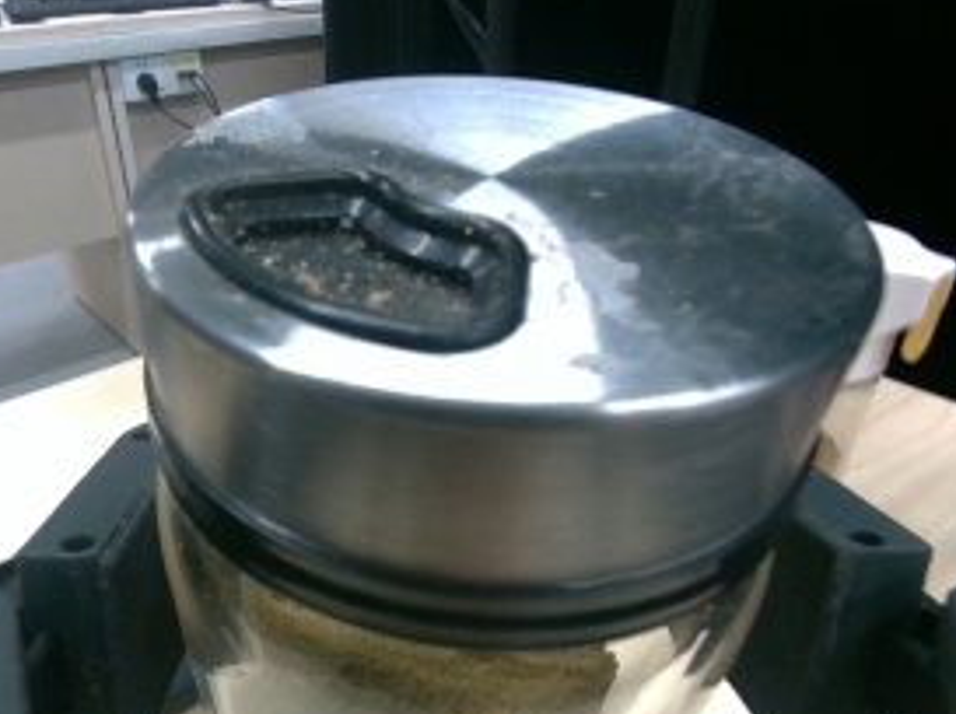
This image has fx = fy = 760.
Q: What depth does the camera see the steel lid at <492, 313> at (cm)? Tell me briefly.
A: From the viewpoint of this photo, the steel lid at <492, 313> is 5.3 cm away.
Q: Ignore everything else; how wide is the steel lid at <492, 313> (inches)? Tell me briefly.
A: The steel lid at <492, 313> is roughly 2.0 in across.
